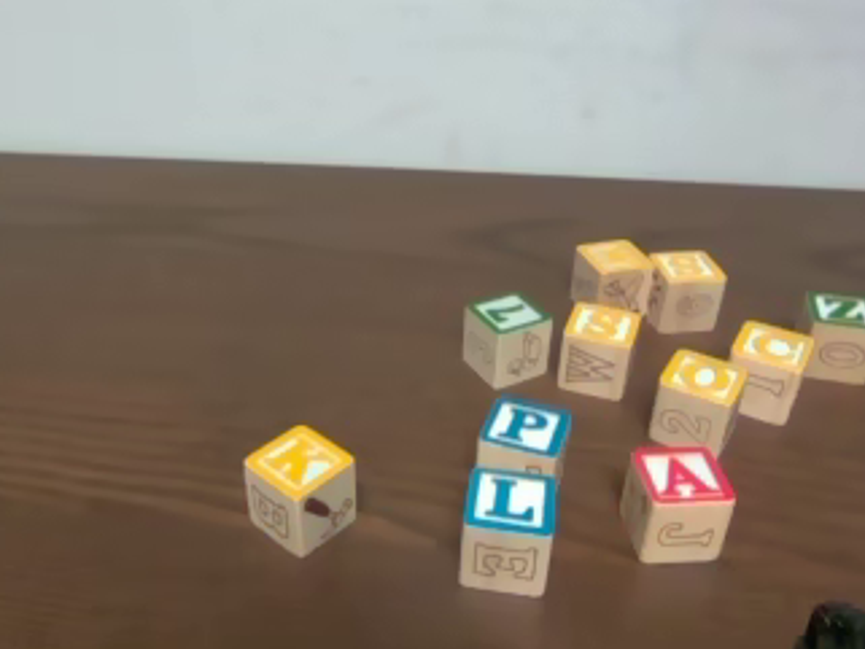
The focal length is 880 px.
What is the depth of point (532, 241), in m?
0.52
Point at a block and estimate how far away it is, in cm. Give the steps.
Location: (300, 469)
Endpoints: (253, 523), (350, 455)
Apparent size = sqrt((350 - 253)^2 + (523 - 455)^2) = 118 px
True size ≈ 4.5 cm
Distance = focal length * true size / apparent size = 880 * 4.5 / 118 = 33.6 cm
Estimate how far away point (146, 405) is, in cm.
39.6
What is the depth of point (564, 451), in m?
0.33
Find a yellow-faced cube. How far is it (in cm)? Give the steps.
Location: (688, 289)
Endpoints: (687, 251), (687, 332)
Apparent size = 332 - 251 = 81 px
True size ≈ 4.0 cm
Distance = focal length * true size / apparent size = 880 * 4.0 / 81 = 43.5 cm
